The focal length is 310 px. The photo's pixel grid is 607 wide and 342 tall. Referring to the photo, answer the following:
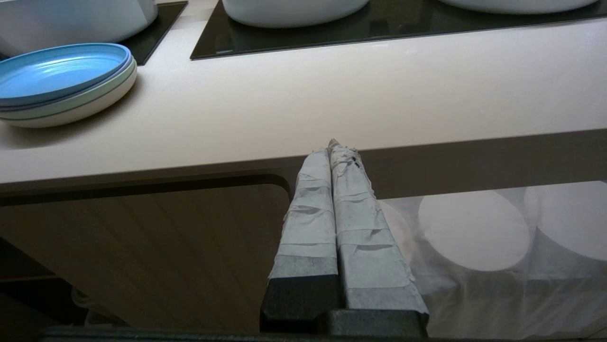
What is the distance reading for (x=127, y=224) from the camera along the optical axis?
0.383 metres

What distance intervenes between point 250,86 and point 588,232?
0.811 m

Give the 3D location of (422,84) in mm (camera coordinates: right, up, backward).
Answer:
(153, 116, -398)

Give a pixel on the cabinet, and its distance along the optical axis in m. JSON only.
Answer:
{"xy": [142, 247], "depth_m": 0.425}

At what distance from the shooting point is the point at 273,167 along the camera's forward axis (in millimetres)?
323

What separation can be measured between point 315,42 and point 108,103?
33.0 centimetres

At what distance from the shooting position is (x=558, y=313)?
2.254 feet

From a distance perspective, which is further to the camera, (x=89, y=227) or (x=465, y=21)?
(x=465, y=21)

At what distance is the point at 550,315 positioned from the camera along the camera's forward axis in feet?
2.280

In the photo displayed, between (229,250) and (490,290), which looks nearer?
(229,250)

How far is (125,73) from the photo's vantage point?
428 millimetres

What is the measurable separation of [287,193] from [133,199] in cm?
17.8

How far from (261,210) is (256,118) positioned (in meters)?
0.113

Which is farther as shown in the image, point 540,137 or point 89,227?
point 89,227

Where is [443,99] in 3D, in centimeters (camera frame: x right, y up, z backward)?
(16.8, 9.0, -37.1)

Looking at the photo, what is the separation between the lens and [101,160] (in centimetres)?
33.8

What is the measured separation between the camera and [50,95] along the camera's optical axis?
14.22 inches

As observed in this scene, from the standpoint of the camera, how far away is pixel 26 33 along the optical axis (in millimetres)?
520
